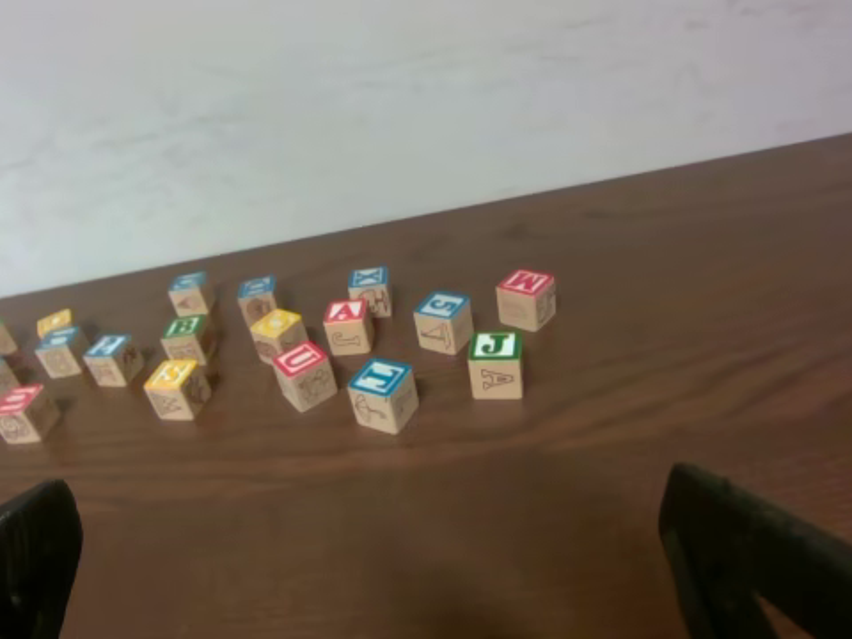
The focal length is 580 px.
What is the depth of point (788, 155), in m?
0.547
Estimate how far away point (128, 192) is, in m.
0.610
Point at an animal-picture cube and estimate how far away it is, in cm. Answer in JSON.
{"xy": [442, 316], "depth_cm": 38.9}
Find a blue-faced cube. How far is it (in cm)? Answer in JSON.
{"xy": [110, 357], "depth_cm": 44.2}
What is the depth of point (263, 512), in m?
0.319
